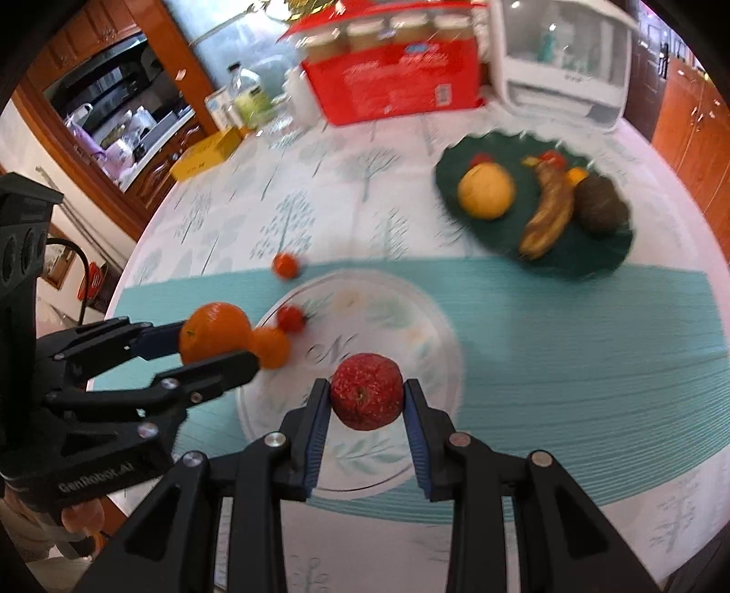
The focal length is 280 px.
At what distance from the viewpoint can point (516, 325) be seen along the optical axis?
208 mm

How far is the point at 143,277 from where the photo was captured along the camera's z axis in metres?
0.390

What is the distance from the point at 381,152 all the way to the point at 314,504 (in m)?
0.428

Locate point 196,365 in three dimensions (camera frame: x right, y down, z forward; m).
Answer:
(-0.074, 0.022, 0.104)

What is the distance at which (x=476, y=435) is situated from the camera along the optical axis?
0.181m

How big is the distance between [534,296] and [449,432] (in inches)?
7.35

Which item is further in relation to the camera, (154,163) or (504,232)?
(154,163)

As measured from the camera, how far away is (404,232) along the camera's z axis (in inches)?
10.93

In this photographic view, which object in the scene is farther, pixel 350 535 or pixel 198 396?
pixel 350 535

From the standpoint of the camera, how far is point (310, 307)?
26.5cm

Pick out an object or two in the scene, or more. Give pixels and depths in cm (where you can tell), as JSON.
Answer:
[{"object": "yellow box", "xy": [205, 153], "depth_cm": 47.4}, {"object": "yellow fruit", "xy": [486, 191], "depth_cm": 21.9}, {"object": "dark green leaf-shaped plate", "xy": [589, 262], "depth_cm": 19.0}, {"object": "red apple", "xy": [367, 391], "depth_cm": 10.3}, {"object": "white appliance", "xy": [561, 68]}, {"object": "tomato", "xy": [291, 318], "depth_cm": 23.9}]

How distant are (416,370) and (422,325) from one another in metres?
0.039

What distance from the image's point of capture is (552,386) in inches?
7.04

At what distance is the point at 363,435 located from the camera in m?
0.202

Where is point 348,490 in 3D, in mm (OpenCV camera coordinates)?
(-14, 136, 184)

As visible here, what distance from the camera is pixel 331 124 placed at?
16.69 inches

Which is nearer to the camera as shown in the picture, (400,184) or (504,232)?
(504,232)

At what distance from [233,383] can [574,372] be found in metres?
0.240
